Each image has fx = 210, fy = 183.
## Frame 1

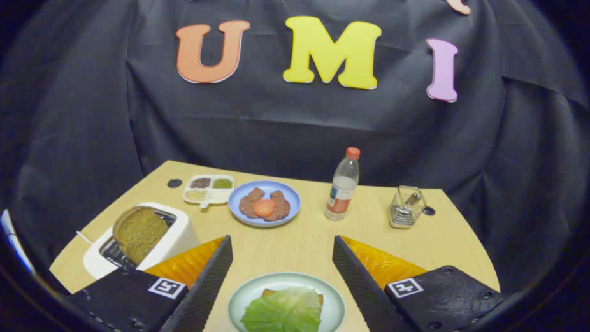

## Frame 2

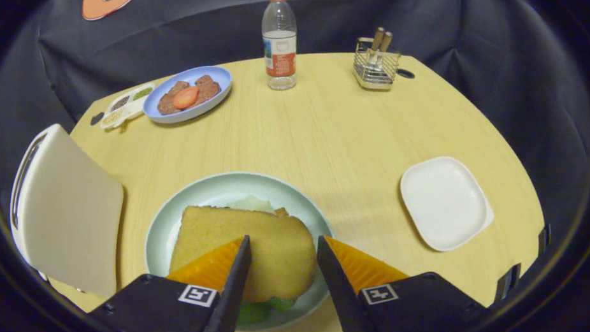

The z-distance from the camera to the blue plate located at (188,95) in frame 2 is 35.4 cm.
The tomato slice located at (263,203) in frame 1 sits 55.8 cm from the camera.
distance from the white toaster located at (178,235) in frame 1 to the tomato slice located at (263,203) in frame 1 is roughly 31.5 cm
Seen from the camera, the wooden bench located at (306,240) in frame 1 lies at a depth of 47.7 cm.
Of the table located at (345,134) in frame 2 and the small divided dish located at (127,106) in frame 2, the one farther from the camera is the small divided dish.
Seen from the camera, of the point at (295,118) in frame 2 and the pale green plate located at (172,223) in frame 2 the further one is the point at (295,118) in frame 2.
